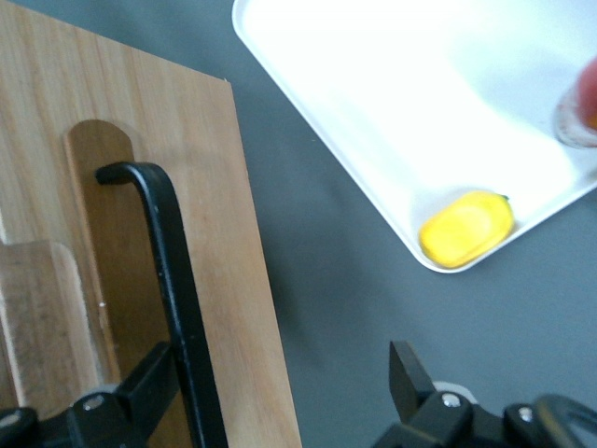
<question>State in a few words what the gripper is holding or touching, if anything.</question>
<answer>Nothing clearly held; one jaw is by the black handle</answer>
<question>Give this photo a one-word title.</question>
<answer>Robotics</answer>
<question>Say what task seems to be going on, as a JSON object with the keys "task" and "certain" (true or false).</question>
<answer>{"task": "reaching toward the black handle on the wooden panel, perhaps to open it", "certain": false}</answer>
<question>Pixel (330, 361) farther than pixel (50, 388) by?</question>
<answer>30.0 cm</answer>
